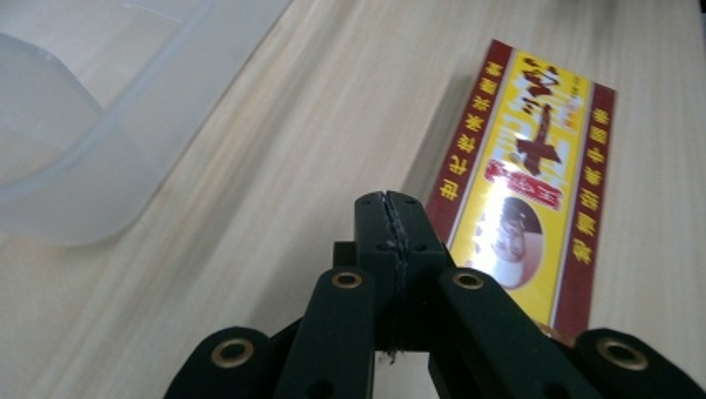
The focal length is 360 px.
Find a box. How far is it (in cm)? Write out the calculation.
Location: (515, 203)
Endpoints: (448, 153), (600, 214)
Span in pixels = sqrt((600 - 448)^2 + (214 - 153)^2) = 164 px
Physical span ≈ 5.6 cm
Depth = focal length * physical span / span in pixels = 360 * 5.6 / 164 = 12.3 cm
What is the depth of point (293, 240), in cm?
13.1
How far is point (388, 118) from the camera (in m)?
0.16
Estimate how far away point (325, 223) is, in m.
0.14
